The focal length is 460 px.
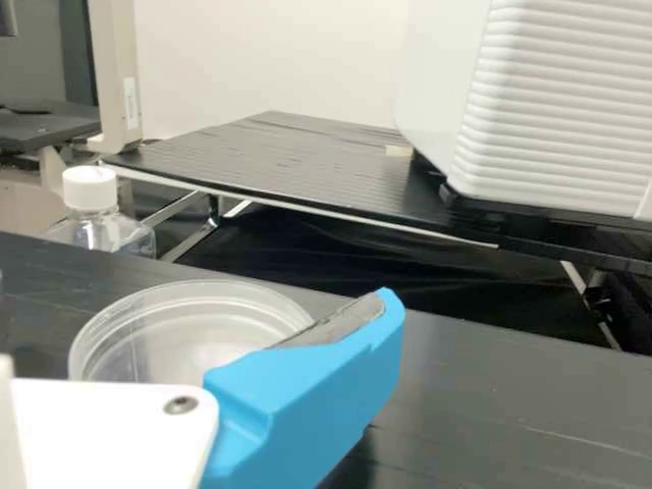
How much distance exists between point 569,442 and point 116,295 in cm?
21.7

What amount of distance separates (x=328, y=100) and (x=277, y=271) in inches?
22.88

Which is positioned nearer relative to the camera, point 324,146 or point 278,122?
point 324,146

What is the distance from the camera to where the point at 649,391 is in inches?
8.43

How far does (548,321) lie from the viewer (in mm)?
615

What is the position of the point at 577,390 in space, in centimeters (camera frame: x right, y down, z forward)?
(11.4, 6.6, 20.9)

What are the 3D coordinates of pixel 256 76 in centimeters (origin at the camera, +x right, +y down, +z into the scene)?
(-16.9, -40.5, 111.7)

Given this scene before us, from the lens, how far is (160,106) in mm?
1206

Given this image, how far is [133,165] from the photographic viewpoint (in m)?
0.47

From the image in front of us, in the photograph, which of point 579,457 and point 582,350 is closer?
point 579,457

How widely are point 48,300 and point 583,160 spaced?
1.103 feet

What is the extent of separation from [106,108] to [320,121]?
1.695 feet

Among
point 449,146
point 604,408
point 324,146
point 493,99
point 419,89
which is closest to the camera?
point 604,408

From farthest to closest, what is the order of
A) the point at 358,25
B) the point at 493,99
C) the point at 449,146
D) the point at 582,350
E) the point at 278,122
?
the point at 358,25, the point at 278,122, the point at 449,146, the point at 493,99, the point at 582,350

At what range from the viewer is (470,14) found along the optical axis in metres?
0.36

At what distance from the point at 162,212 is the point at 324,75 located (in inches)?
25.14

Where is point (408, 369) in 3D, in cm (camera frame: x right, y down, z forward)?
(3.7, 5.7, 20.9)

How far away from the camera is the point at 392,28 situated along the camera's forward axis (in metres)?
1.01

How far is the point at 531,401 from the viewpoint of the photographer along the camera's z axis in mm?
199

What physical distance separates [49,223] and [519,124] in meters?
0.47

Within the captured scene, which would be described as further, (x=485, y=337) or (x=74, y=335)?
(x=485, y=337)

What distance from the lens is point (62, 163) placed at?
0.49 metres

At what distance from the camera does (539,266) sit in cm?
77.5
